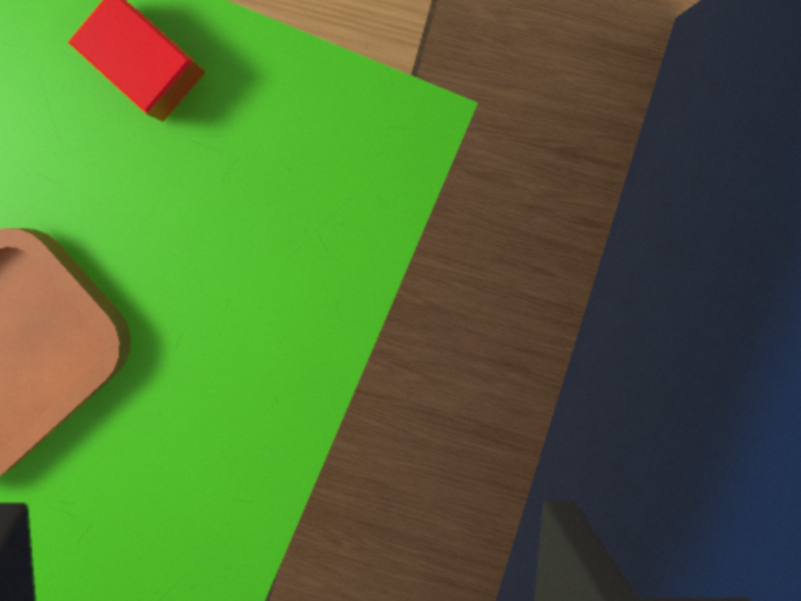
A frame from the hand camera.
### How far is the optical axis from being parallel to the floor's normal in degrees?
about 5°

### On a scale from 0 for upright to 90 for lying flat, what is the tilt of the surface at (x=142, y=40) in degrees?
about 90°

